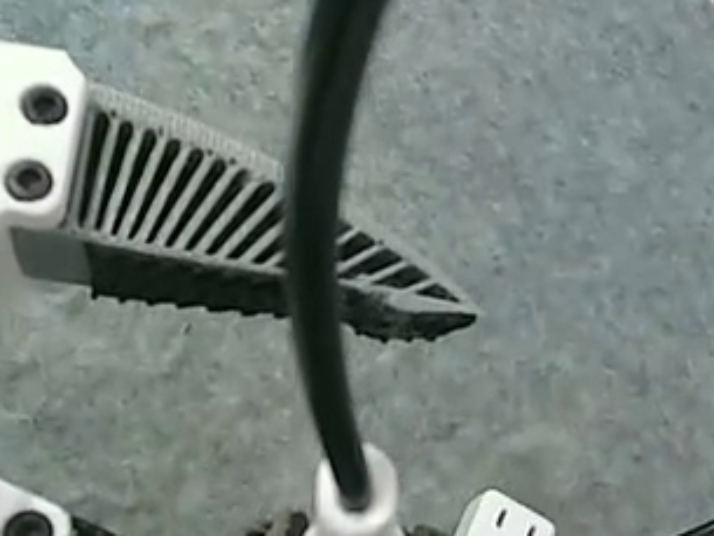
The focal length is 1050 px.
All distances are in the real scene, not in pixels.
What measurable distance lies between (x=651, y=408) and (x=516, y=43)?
193mm

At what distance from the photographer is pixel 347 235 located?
15.4cm

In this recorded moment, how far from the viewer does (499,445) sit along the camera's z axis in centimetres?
39.9

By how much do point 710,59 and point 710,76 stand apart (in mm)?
12

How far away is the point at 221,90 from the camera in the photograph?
44.8 centimetres

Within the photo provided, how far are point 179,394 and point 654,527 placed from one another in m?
0.190

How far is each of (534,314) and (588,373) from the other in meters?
0.033

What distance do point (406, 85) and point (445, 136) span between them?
0.030 metres

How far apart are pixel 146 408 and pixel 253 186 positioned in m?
0.230

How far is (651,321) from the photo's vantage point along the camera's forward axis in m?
0.454

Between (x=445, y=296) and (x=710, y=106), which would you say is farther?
(x=710, y=106)

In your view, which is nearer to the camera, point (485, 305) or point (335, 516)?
point (335, 516)

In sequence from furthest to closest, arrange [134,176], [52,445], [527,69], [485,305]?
[527,69], [485,305], [52,445], [134,176]

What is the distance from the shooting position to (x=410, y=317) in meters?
0.154

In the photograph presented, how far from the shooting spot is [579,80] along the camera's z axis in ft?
1.696

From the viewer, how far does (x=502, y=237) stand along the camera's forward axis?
452mm

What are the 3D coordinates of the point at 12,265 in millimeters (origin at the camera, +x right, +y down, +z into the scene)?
(-48, 0, 151)

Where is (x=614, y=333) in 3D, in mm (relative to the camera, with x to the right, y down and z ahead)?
(110, 28, 445)

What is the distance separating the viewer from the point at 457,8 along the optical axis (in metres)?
0.516

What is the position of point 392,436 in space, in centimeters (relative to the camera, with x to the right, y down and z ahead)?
(1.3, 6.3, 38.8)

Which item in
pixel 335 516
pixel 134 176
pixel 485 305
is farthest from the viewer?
pixel 485 305

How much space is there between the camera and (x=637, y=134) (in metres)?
0.511

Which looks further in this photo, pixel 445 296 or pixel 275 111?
pixel 275 111
